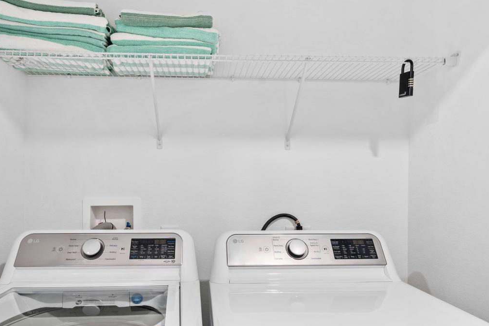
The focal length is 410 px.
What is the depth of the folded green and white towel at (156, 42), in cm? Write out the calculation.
Edges: (111, 41), (216, 47)
Physical size ≈ 36.8 cm
Size in pixels = √((216 − 111)² + (47 − 41)²) = 105 px
Depth = focal length × physical size / size in pixels = 410 × 36.8 / 105 = 143.7 cm
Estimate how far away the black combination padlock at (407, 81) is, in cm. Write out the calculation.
Edges: (407, 59), (405, 97)
Physical size ≈ 13.7 cm
Size in pixels = √((407 − 405)² + (97 − 59)²) = 38 px
Depth = focal length × physical size / size in pixels = 410 × 13.7 / 38 = 147.8 cm
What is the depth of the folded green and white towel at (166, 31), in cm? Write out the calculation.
Edges: (114, 25), (219, 37)
Physical size ≈ 36.7 cm
Size in pixels = √((219 − 114)² + (37 − 25)²) = 106 px
Depth = focal length × physical size / size in pixels = 410 × 36.7 / 106 = 142.0 cm
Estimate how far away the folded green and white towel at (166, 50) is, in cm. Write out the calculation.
Edges: (106, 49), (212, 50)
Physical size ≈ 37.0 cm
Size in pixels = √((212 − 106)² + (50 − 49)²) = 106 px
Depth = focal length × physical size / size in pixels = 410 × 37.0 / 106 = 143.1 cm
